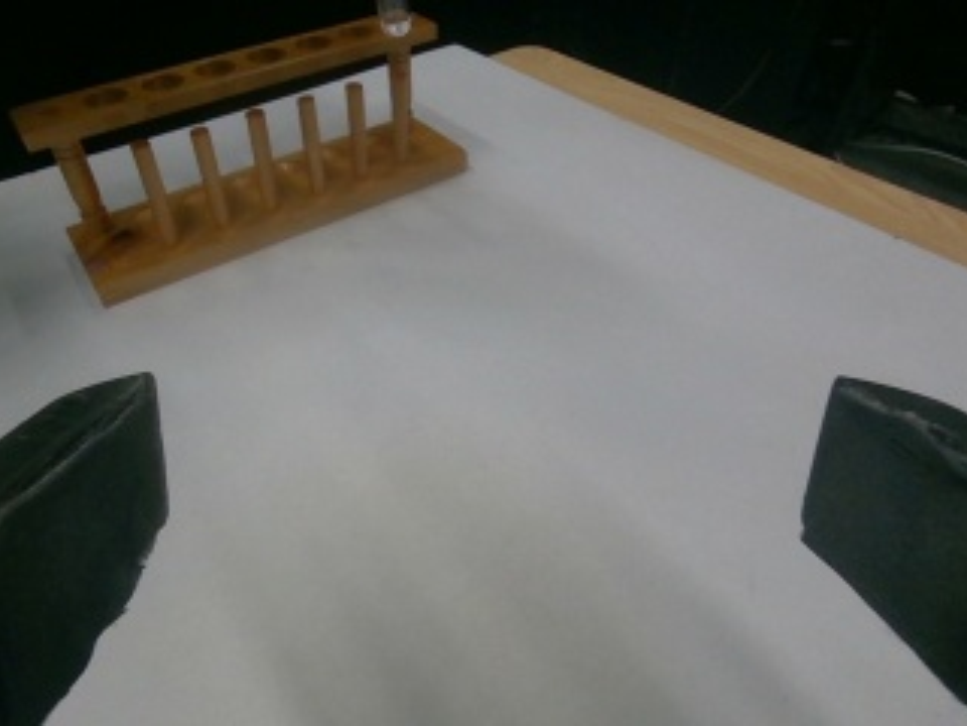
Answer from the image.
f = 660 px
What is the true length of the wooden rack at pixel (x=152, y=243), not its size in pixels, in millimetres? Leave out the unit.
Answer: 199
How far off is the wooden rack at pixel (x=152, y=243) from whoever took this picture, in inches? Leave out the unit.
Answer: 14.2
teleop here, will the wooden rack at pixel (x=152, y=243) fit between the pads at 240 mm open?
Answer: yes
